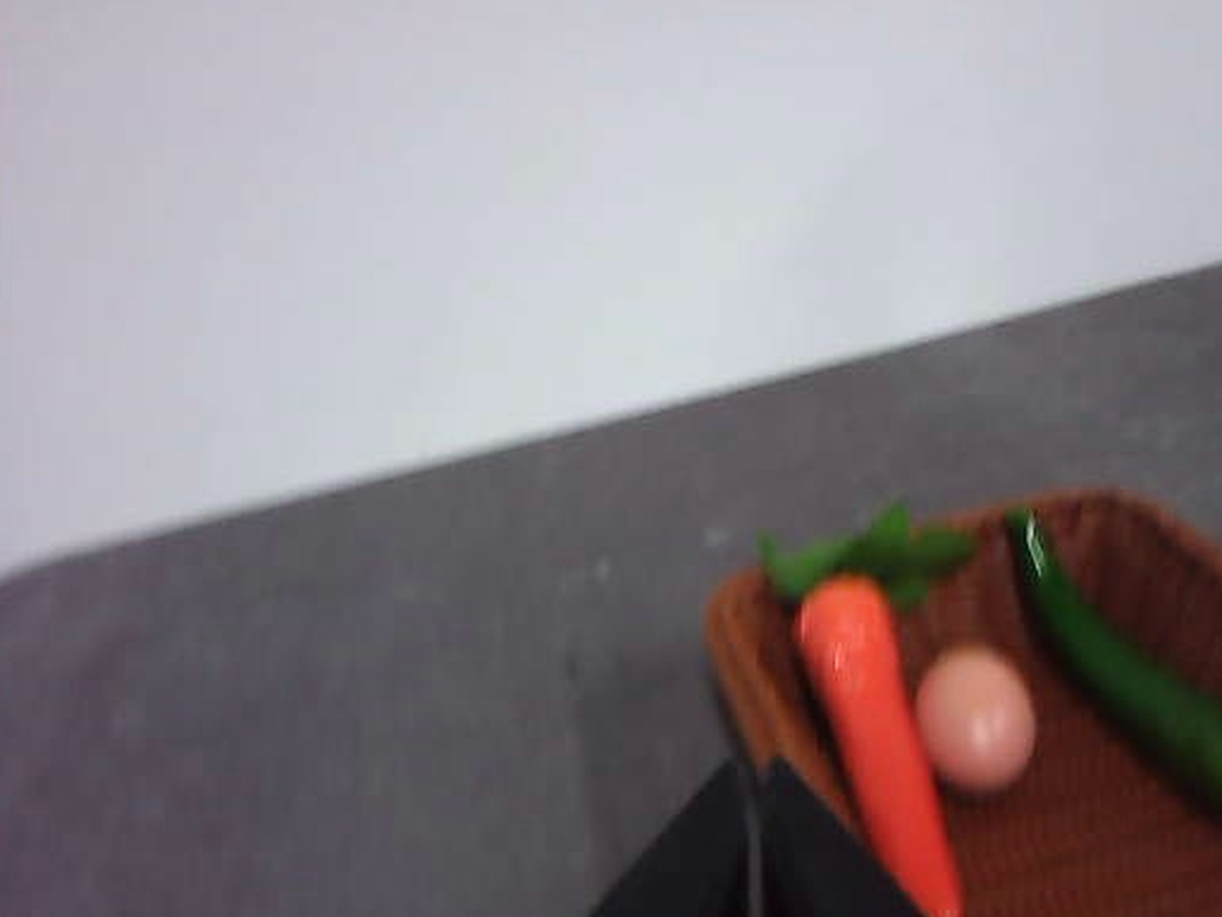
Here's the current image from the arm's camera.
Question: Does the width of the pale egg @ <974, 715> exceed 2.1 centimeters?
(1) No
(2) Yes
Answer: (2)

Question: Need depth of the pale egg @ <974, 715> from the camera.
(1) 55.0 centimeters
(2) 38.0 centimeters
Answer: (2)

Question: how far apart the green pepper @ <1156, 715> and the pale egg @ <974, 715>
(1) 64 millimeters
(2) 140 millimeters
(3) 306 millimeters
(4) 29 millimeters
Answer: (1)

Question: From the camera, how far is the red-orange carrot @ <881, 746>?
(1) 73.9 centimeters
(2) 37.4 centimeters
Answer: (2)

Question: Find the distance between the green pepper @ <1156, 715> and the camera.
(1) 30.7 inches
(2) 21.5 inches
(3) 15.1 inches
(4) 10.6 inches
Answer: (3)

